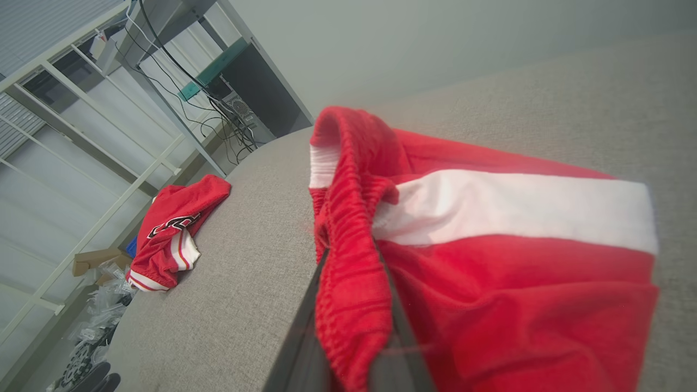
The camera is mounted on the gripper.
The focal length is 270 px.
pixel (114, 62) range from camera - 0.97 metres
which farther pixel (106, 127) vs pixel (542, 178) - pixel (106, 127)
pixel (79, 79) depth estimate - 1.49 metres
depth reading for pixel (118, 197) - 1.73 metres
